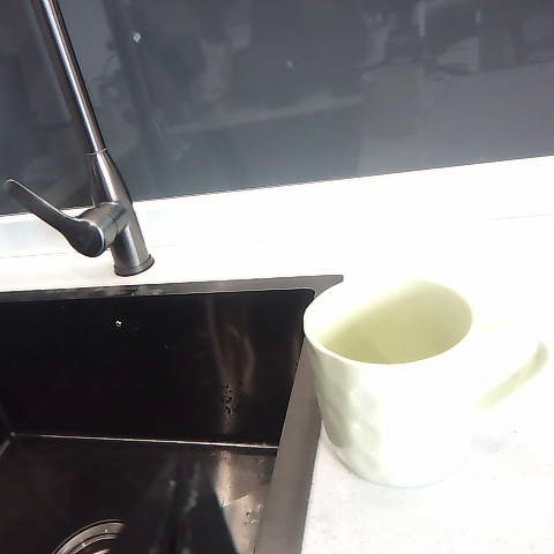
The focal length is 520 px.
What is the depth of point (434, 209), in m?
0.560
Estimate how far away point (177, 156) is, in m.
0.624
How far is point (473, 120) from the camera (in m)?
0.533
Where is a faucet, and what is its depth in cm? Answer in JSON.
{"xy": [106, 225], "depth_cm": 54.4}
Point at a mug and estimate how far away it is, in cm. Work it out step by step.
Position in the image: (390, 404)
Endpoints: (317, 298), (473, 428)
Apparent size = sqrt((473 - 317)^2 + (428 - 298)^2) = 203 px
Physical size: about 10.8 cm
Depth = focal length * physical size / apparent size = 520 * 10.8 / 203 = 27.7 cm
